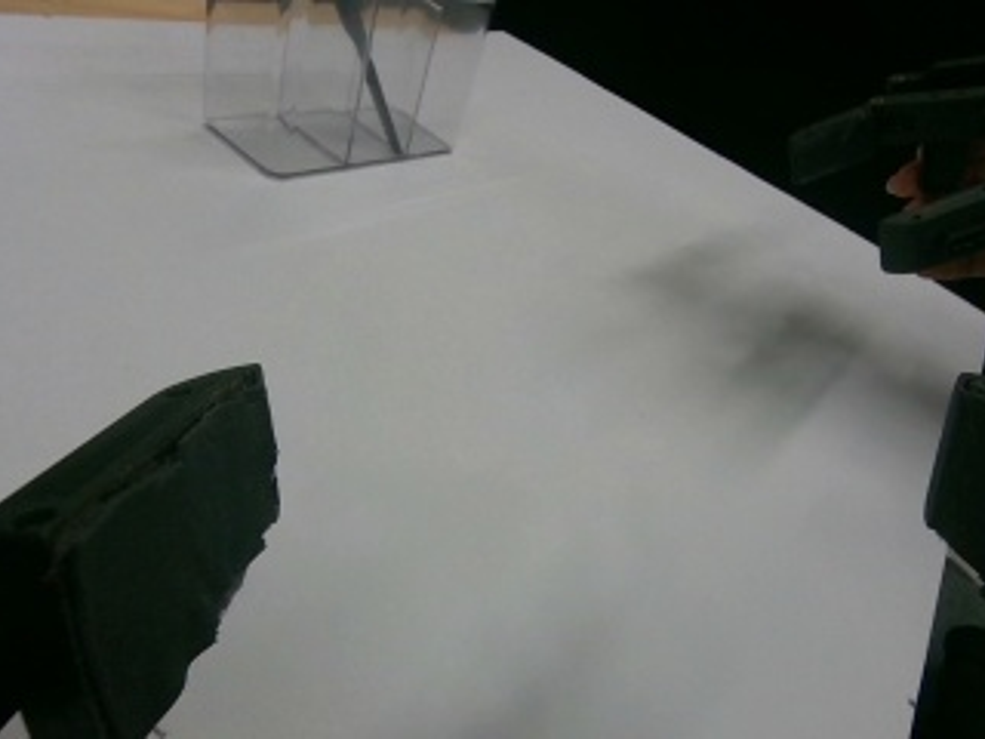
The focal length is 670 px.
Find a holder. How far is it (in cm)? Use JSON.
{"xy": [337, 75], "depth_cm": 30.0}
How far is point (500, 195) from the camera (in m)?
0.377
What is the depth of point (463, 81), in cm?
36.6
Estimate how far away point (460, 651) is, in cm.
17.1
